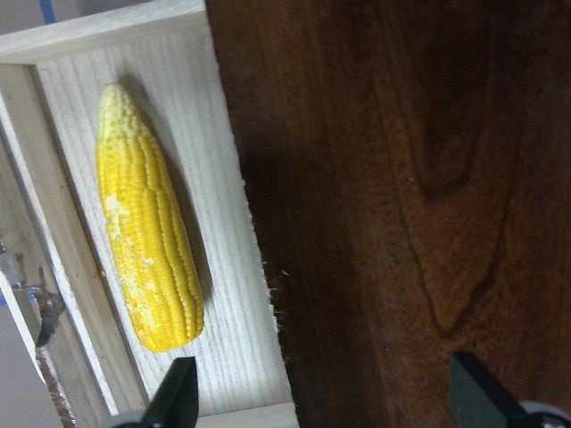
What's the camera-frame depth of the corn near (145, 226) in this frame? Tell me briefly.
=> Somewhere near 26.5 cm.
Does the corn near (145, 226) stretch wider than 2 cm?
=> Yes.
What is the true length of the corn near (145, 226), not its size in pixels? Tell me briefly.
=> around 18.0 cm
